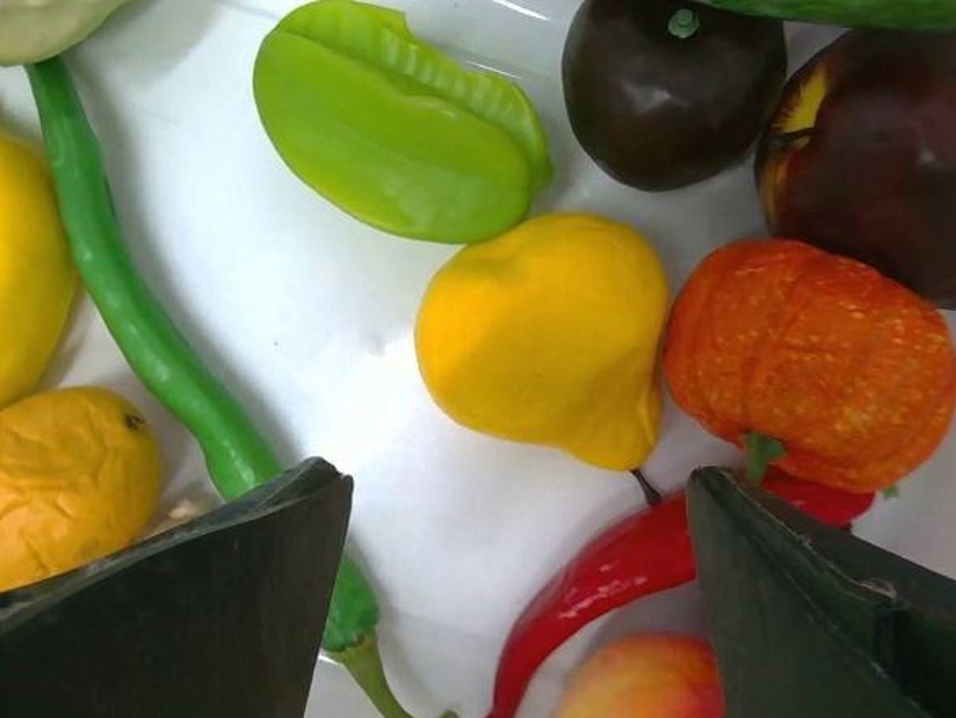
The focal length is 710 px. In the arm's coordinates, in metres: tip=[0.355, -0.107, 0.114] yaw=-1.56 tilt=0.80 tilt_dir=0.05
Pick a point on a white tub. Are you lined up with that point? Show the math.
White tub: at (332, 336)
Where the gripper would land if lowered straight down: (523, 443)
Error right in the picture ≈ -0.070 m
Error up in the picture ≈ 0.029 m
Picture right, in the arm's axes = (cos(yaw), sin(yaw)) = (cos(-1.56), sin(-1.56)) = (0.011, -1.000)
Picture up, in the arm's axes = (-sin(yaw), cos(yaw)) = (1.000, 0.011)
Move = error right × picture right + error up × picture up = -0.070 × (0.011, -1.000) + 0.029 × (1.000, 0.011) = (0.028, 0.070) m
Goal = tip + move = (0.355, -0.107) + (0.028, 0.070) = (0.383, -0.037) m
Length of the move = √(0.028² + 0.070²) = 0.075 m
Lined up (within 0.02 m)? 0.075 ≥ 0.02, so no
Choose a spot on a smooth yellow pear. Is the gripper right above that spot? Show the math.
Smooth yellow pear: at (543, 336)
Where the gripper would land if lowered straight down: (523, 443)
Error right in the picture ≈ 0.005 m
Error up in the picture ≈ 0.029 m
Picture right, in the arm's axes = (cos(yaw), sin(yaw)) = (cos(-1.56), sin(-1.56)) = (0.011, -1.000)
Picture up, in the arm's axes = (-sin(yaw), cos(yaw)) = (1.000, 0.011)
Move = error right × picture right + error up × picture up = 0.005 × (0.011, -1.000) + 0.029 × (1.000, 0.011) = (0.029, -0.005) m
Goal = tip + move = (0.355, -0.107) + (0.029, -0.005) = (0.384, -0.112) m
Length of the move = √(0.029² + (-0.005)²) = 0.029 m
Lined up (within 0.02 m)? 0.029 ≥ 0.02, so no
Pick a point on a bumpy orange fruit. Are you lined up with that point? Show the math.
Bumpy orange fruit: at (811, 362)
Where the gripper would land if lowered straight down: (523, 443)
Error right in the picture ≈ 0.072 m
Error up in the picture ≈ 0.023 m
Picture right, in the arm's axes = (cos(yaw), sin(yaw)) = (cos(-1.56), sin(-1.56)) = (0.011, -1.000)
Picture up, in the arm's axes = (-sin(yaw), cos(yaw)) = (1.000, 0.011)
Move = error right × picture right + error up × picture up = 0.072 × (0.011, -1.000) + 0.023 × (1.000, 0.011) = (0.024, -0.072) m
Goal = tip + move = (0.355, -0.107) + (0.024, -0.072) = (0.379, -0.179) m
Length of the move = √(0.024² + (-0.072)²) = 0.076 m
Lined up (within 0.02 m)? 0.076 ≥ 0.02, so no
